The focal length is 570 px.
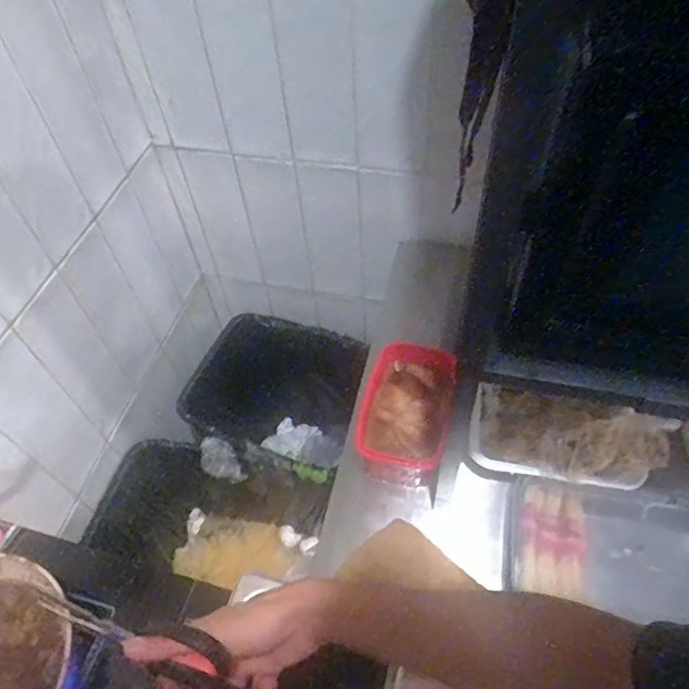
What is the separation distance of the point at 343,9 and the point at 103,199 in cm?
42.7

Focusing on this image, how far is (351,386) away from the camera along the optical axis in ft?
4.01

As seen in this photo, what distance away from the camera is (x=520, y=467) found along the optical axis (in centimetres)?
64.1

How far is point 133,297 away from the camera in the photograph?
95.9 centimetres

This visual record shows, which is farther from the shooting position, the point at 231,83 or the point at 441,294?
the point at 441,294

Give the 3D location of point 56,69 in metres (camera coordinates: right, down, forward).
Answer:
(-0.356, -0.340, 0.699)

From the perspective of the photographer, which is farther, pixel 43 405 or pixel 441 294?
pixel 441 294

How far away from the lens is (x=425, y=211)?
0.91 meters

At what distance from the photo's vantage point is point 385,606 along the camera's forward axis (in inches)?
17.63

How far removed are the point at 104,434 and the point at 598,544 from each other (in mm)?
749

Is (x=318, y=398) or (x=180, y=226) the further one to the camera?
(x=318, y=398)

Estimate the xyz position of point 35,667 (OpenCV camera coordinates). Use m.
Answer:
(-0.290, 0.304, 0.532)

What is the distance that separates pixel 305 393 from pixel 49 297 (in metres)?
0.62

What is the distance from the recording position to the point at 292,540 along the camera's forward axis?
3.746 feet

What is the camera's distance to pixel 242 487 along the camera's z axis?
108.0 cm

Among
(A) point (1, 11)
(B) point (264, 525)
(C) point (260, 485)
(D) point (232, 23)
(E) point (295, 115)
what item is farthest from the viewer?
(B) point (264, 525)

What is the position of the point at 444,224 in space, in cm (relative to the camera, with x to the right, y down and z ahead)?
(16.3, -19.5, 92.1)

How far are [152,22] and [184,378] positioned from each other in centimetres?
61.8

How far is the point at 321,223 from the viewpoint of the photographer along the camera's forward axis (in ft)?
3.25

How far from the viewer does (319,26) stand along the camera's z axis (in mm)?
713

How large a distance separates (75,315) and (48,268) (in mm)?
96

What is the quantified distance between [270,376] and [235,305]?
0.566ft

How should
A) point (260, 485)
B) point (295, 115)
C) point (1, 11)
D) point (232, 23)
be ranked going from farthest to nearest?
1. point (260, 485)
2. point (295, 115)
3. point (232, 23)
4. point (1, 11)
